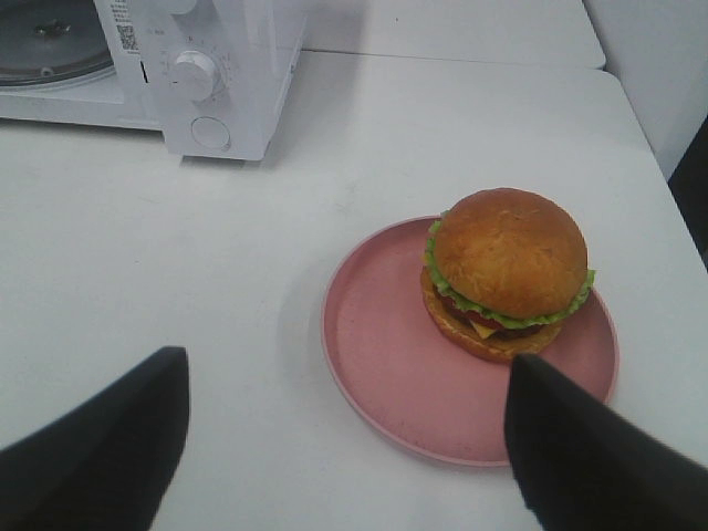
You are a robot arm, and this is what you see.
Say which is more distant from the camera: the surface at [326, 308] or the burger at [506, 273]. Answer in a sentence.
Answer: Out of the surface at [326, 308] and the burger at [506, 273], the one further from the camera is the surface at [326, 308].
